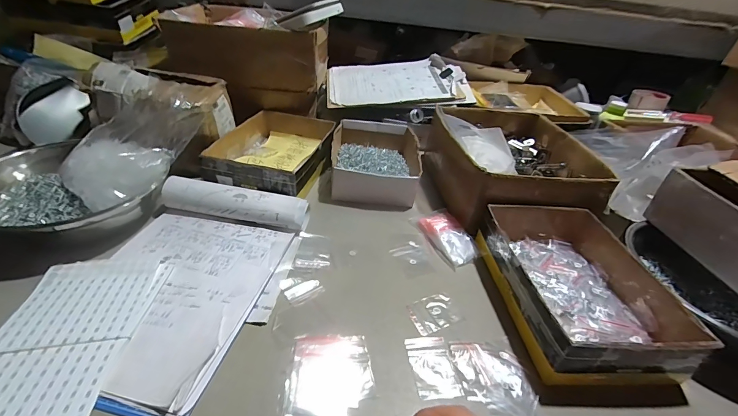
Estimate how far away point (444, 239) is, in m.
0.55
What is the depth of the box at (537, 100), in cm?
90.0
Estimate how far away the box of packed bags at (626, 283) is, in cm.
46.3
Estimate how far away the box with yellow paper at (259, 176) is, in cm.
66.7
